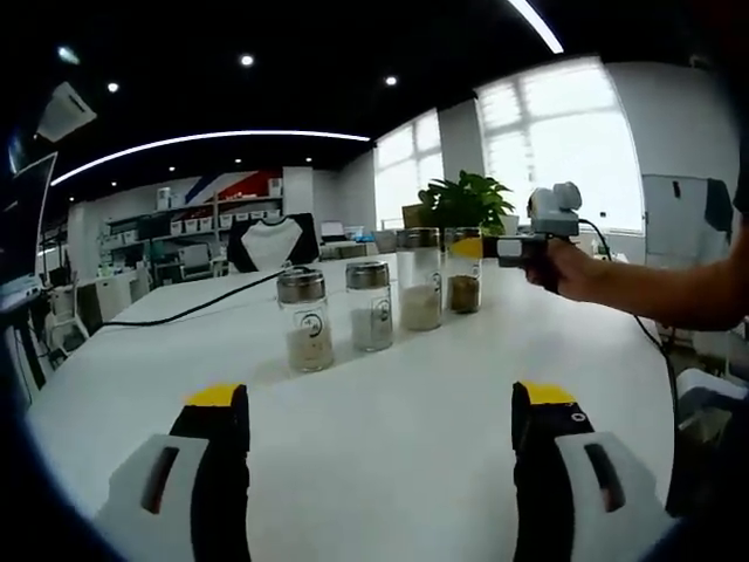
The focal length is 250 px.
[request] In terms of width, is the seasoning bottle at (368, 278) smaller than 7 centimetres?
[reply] Yes
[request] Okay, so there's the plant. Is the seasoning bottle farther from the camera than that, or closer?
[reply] Closer
